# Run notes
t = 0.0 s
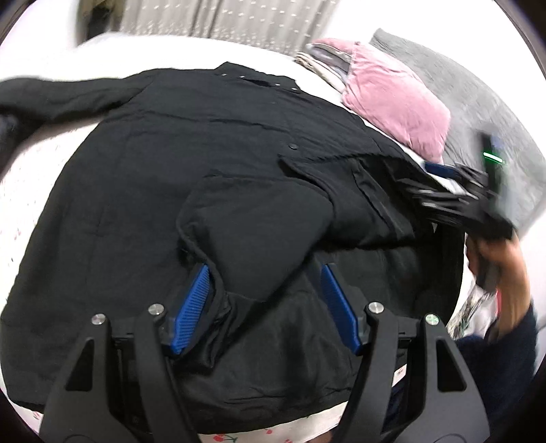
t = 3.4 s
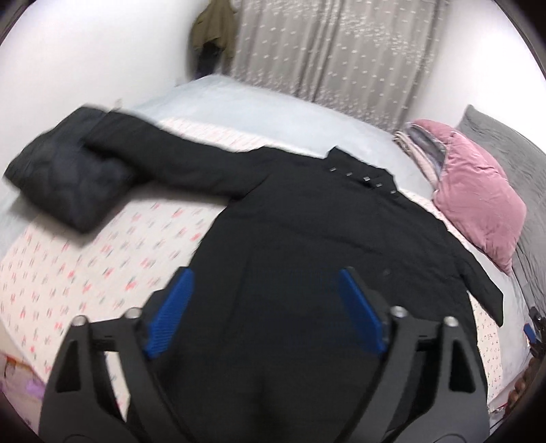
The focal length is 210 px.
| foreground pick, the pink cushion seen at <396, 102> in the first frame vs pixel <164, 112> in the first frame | Pixel <164, 112> in the first frame. |
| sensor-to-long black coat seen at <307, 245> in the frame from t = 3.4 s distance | 0.330m. |
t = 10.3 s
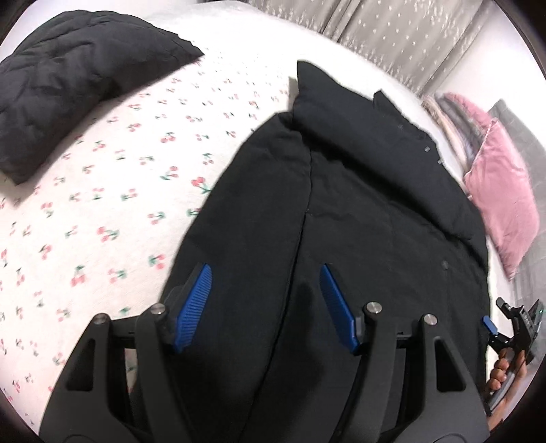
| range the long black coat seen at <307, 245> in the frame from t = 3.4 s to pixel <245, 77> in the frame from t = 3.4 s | 2.246m. |
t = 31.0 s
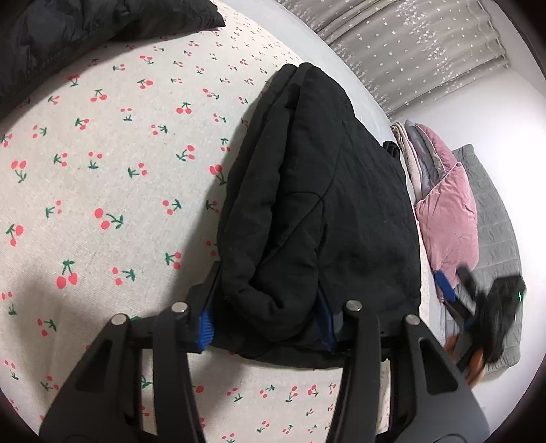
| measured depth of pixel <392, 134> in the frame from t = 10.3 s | 0.280m. |
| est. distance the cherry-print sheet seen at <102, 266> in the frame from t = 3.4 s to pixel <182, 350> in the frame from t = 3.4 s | 0.174m. |
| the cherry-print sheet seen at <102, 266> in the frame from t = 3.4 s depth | 0.237m. |
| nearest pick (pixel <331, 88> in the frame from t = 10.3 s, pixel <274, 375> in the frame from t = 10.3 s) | Pixel <274, 375> in the frame from t = 10.3 s. |
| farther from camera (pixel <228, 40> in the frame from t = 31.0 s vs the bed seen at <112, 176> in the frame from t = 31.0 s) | Pixel <228, 40> in the frame from t = 31.0 s. |
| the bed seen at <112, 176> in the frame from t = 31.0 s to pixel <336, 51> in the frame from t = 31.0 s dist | 2.442m. |
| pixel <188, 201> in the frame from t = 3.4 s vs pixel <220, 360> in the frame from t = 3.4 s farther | Pixel <188, 201> in the frame from t = 3.4 s. |
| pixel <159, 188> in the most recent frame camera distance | 0.127m. |
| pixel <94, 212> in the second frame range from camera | 0.256m. |
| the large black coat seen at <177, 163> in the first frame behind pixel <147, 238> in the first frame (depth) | 0.065m. |
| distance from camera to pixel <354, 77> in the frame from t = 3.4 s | 1.802m. |
